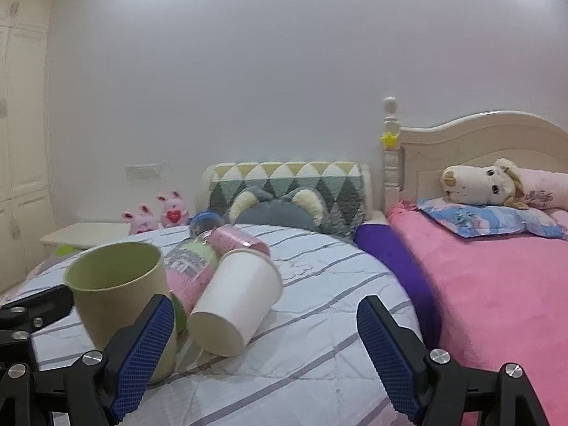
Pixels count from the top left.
Camera-to-pale green cup at 113,293 range?
=> Depth: 156 millimeters.
Tell me the distance from the viewpoint to the white nightstand at 82,236.
=> That's 1408 millimeters.
hey which is further back, the white cup at 244,289 or the striped white cloth at 291,424
=> The white cup, by depth.
Could you tell me the width of the white cup at 244,289?
=> Something like 55 millimeters.
